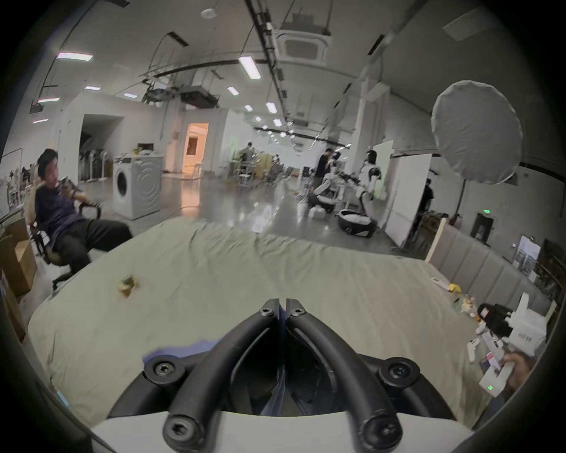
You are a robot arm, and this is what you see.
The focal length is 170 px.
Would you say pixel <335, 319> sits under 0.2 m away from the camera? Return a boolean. false
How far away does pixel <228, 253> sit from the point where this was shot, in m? about 0.72 m
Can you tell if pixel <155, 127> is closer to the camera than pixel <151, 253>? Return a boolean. false
